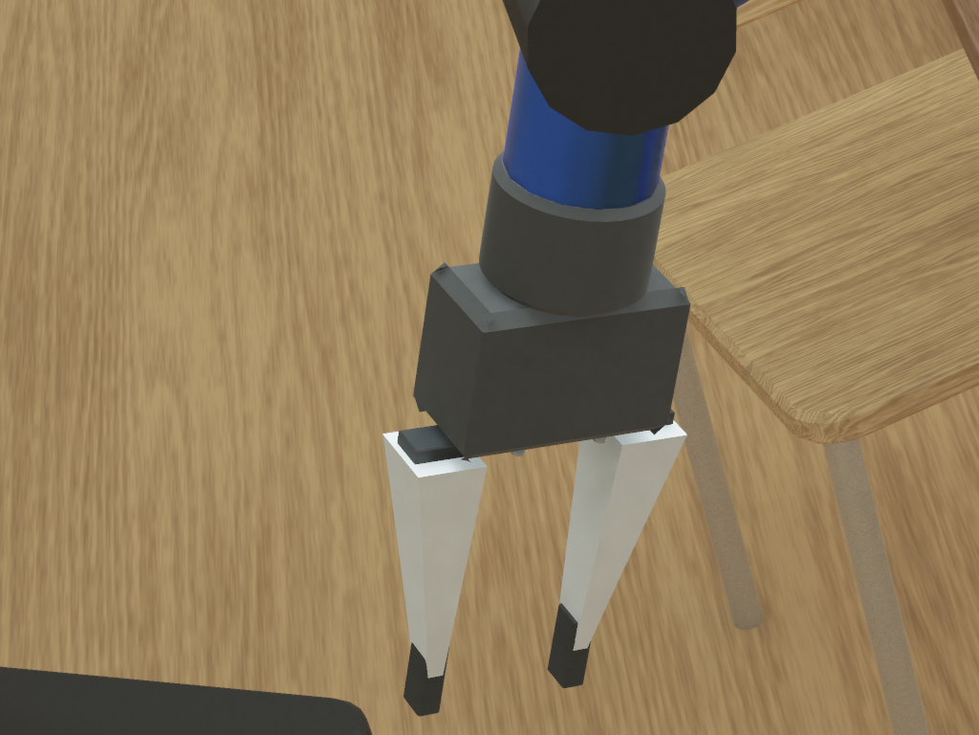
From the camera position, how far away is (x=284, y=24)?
14.099ft

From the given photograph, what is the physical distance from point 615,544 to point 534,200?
167mm

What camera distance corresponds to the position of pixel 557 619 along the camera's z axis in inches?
51.16

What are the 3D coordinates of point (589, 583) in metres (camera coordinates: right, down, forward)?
(0.038, 0.082, 1.276)

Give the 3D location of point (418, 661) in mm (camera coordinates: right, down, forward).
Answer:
(-27, 111, 1268)

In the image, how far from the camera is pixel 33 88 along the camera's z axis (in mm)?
4328

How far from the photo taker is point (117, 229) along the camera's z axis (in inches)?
156.16

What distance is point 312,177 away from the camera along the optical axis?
3.950 metres

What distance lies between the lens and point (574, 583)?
1.287 metres

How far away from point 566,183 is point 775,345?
1.445 m

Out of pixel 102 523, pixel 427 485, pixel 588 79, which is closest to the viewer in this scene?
pixel 588 79

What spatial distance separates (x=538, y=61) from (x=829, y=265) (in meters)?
1.566

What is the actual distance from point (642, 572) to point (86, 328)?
90.0cm

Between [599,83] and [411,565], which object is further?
[411,565]

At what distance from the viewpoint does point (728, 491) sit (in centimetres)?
297.9

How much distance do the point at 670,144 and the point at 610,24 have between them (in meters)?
2.700

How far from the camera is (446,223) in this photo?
378.5cm

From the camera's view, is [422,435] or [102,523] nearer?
[422,435]

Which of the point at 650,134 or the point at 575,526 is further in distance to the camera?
the point at 575,526

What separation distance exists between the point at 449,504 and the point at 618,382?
7.5 cm

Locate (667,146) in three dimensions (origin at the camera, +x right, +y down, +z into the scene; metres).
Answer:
(0.201, -0.248, 3.801)

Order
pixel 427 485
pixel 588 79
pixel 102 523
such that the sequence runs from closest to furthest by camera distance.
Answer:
1. pixel 588 79
2. pixel 427 485
3. pixel 102 523

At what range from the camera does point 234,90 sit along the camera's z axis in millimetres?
4182
